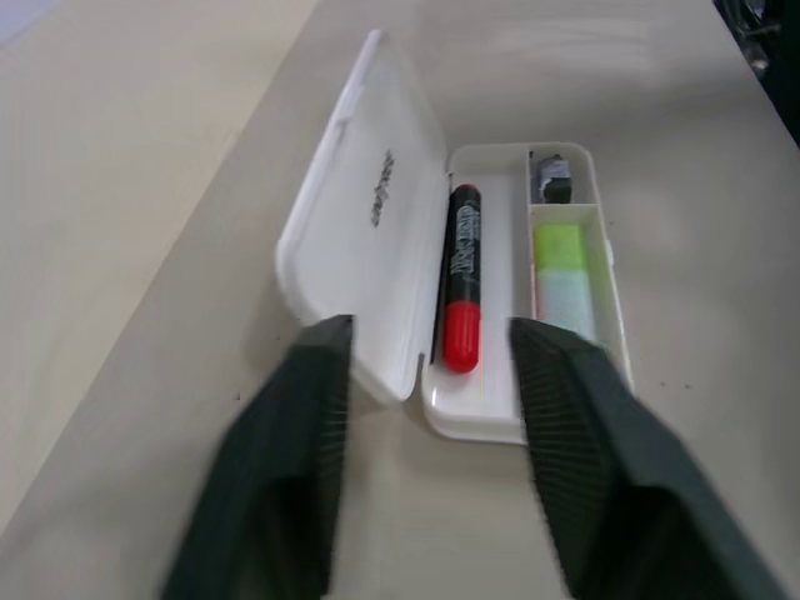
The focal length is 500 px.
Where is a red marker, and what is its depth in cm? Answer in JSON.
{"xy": [463, 284], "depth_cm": 23.4}
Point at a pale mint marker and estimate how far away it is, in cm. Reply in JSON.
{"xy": [563, 274], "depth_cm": 24.5}
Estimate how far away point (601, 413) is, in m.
0.066
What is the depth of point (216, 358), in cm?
24.8
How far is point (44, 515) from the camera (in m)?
0.206
